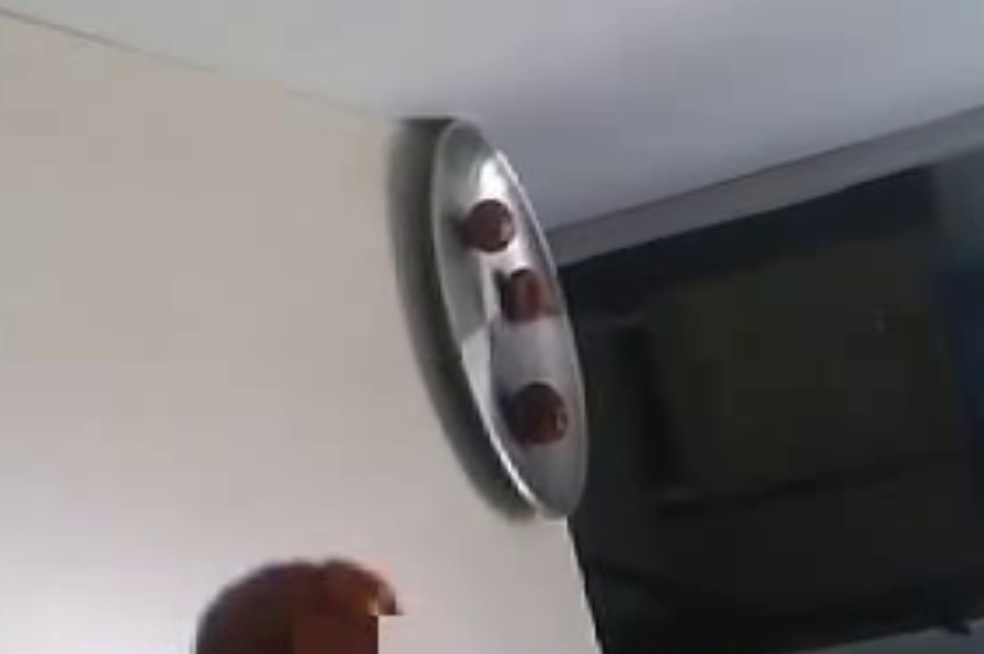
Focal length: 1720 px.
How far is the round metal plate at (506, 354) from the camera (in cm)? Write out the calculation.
Actual size ≈ 19.6 cm
Edge pixels: (452, 125), (550, 515)
Apparent size = √((550 − 452)² + (515 − 125)²) = 402 px
Distance = focal length × actual size ÷ apparent size = 1720 × 19.6 ÷ 402 = 83.9 cm
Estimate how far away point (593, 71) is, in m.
0.831
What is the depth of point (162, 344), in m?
0.538
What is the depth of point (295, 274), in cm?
65.4
